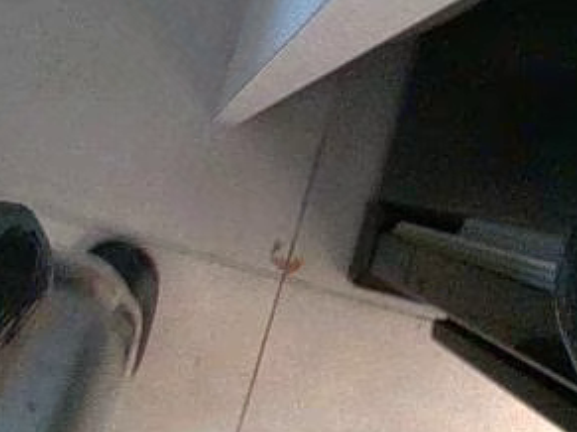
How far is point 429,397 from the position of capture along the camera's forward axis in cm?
65.4

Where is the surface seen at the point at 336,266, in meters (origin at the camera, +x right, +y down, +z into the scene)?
(0.036, 0.039, 0.637)

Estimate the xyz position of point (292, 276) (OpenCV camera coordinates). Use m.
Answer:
(0.002, 0.047, 0.630)

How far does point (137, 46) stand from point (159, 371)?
247mm

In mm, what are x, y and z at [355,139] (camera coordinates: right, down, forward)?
(52, -60, 632)

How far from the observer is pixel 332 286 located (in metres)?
0.637

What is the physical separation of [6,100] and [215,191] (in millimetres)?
170

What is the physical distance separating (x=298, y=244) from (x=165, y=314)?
115mm

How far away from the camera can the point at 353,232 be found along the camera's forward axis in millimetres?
638

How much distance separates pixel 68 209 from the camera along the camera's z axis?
60.0 cm

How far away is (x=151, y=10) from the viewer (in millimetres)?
585

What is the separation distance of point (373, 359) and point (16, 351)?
0.566 meters

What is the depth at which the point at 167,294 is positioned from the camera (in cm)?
61.2

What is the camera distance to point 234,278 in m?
0.621

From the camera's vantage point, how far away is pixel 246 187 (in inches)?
24.33

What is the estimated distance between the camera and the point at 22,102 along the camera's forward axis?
1.909 feet

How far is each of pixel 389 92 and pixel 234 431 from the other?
29.0 cm
